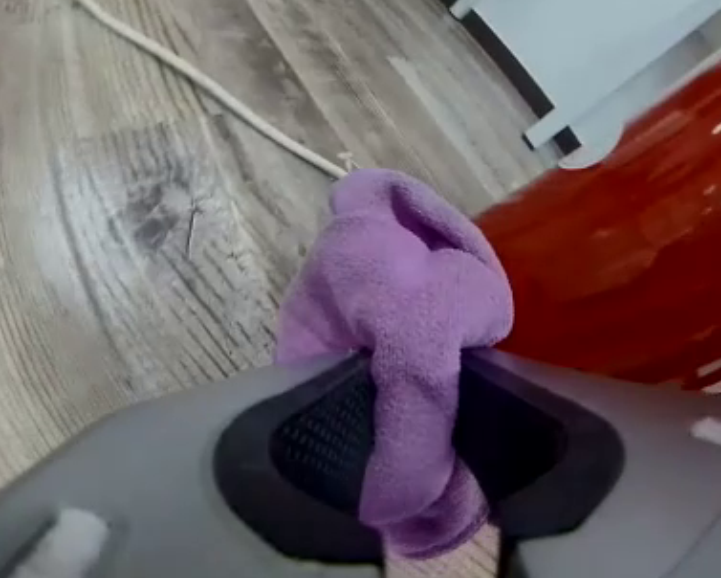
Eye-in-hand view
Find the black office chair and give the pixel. Not in frame.
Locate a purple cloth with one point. (406, 318)
